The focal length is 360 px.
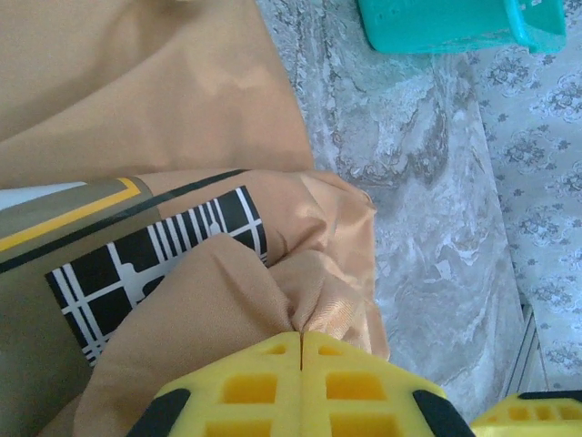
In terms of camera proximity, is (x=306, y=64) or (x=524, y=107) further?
(x=524, y=107)

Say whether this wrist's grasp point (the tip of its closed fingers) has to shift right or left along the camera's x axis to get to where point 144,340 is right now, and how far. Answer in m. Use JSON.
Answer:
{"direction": "left", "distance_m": 0.045}

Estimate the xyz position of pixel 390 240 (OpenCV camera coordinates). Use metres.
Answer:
(0.074, 0.017, 0.277)

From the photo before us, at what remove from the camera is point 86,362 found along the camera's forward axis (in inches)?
4.55

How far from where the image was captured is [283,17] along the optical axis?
0.213 m

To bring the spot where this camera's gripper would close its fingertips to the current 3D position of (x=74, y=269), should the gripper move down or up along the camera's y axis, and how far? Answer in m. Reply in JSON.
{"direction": "up", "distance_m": 0.020}

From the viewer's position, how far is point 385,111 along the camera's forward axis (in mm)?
291

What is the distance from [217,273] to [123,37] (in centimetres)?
9.5

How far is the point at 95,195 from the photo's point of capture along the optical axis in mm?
106

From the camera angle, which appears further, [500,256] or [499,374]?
[500,256]

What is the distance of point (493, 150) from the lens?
537 millimetres

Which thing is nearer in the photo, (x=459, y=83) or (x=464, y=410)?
(x=464, y=410)

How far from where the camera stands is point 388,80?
30.0 cm

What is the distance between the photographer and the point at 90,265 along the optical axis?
0.108 metres

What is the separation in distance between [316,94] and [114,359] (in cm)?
18.6

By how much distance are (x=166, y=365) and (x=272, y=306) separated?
0.035 meters

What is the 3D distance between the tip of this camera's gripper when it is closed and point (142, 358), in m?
0.047

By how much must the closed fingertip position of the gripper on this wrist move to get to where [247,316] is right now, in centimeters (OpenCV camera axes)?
(-1.5, -0.6, 1.3)

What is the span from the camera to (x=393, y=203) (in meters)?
0.285

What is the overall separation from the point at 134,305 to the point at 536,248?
60.3 cm

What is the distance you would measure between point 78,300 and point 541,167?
1.920 ft

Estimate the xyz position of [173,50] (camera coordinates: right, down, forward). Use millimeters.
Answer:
(-48, -65, 138)

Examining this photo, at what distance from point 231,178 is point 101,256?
5.5cm

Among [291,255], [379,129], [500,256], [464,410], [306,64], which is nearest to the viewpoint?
[291,255]

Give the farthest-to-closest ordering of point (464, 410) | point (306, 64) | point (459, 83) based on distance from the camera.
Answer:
point (459, 83), point (464, 410), point (306, 64)

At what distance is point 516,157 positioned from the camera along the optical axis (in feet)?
1.709

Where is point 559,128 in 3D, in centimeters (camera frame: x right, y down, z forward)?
(35.8, -12.2, 47.8)
